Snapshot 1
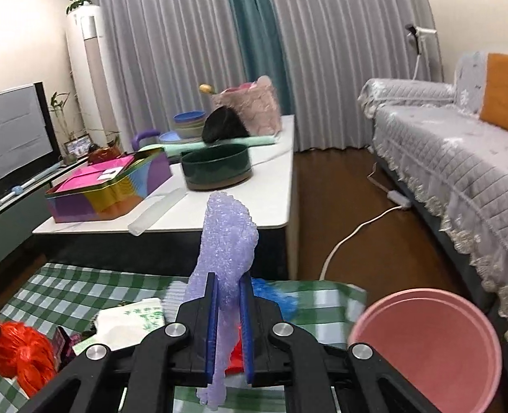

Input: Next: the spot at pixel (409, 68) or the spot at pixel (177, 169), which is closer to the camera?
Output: spot at pixel (177, 169)
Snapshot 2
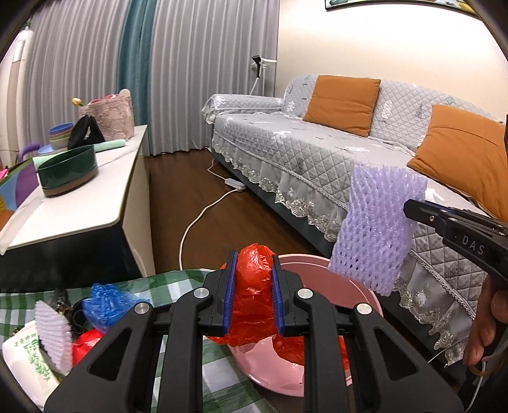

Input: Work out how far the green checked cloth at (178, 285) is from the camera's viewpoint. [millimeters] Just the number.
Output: 233
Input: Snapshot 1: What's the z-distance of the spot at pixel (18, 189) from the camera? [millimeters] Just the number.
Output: 1050
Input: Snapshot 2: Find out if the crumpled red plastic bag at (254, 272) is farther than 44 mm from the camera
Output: yep
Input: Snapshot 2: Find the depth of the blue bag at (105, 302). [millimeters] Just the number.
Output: 145
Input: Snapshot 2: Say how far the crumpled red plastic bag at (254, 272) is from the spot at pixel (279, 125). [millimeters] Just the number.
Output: 957
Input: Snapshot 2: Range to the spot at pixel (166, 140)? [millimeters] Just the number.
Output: 1832
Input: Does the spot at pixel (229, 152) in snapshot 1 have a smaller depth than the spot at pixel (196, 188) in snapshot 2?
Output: yep
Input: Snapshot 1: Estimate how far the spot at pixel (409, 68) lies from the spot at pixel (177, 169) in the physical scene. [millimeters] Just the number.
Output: 2120
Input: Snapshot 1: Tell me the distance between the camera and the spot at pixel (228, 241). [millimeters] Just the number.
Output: 125
